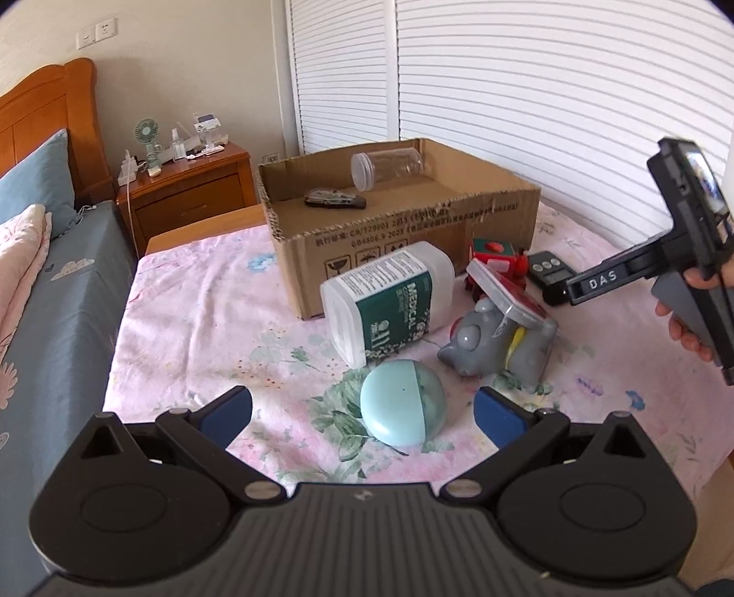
Input: How far from the camera would you say the round teal case is?
Output: 189 mm
Input: whats closer to the camera the flowered bedspread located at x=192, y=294 or the cardboard box
Output: the cardboard box
Input: Which object lies further away from the lens, the timer or the louvered doors?
Output: the louvered doors
Input: Can you estimate how far the timer located at x=550, y=271 is from the louvered doors located at x=527, y=92?
Output: 404 mm
Input: what is distance between the flowered bedspread and the round teal case located at x=403, y=403
Output: 244 mm
Input: Before I do anything, I need to know how wide the round teal case is.
Output: 55 mm
